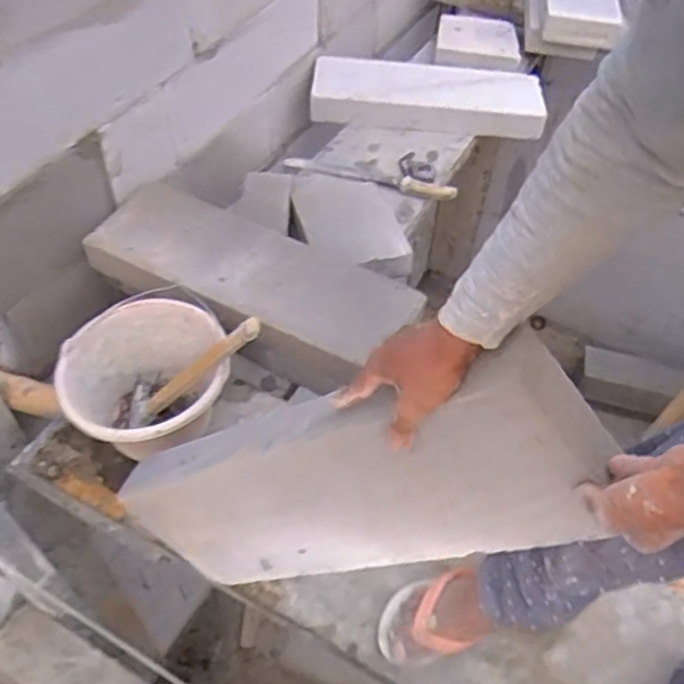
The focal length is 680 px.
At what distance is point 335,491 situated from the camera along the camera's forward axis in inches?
28.48

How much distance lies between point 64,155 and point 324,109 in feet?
2.60

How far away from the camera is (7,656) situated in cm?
88.7

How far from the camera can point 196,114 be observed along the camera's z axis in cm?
150.0

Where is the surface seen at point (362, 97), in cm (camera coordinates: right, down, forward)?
(5.5, -66.0, 180.4)

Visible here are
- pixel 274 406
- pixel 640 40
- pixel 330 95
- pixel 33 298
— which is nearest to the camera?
pixel 640 40

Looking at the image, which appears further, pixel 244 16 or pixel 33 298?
pixel 244 16

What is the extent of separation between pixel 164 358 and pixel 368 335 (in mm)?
351

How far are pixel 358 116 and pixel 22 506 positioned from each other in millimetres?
1252

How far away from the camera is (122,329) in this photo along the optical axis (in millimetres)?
1110

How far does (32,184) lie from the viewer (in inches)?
46.40

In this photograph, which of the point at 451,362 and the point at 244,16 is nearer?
the point at 451,362

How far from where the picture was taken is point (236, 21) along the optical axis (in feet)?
4.89

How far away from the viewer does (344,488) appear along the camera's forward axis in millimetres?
712

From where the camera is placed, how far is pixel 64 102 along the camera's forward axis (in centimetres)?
115.1

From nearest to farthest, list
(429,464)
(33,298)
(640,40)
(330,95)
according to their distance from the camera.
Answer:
(640,40), (429,464), (33,298), (330,95)

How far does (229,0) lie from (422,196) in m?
0.62

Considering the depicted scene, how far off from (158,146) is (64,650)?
960 millimetres

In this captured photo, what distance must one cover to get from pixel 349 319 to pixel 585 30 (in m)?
1.22

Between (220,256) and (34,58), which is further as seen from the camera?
(220,256)

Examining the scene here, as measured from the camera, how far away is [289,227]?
1.46 meters

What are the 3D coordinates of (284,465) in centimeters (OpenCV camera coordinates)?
(-6.1, 13.0, 73.2)

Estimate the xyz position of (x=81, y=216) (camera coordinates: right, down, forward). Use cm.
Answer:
(-50.3, -24.3, 132.7)
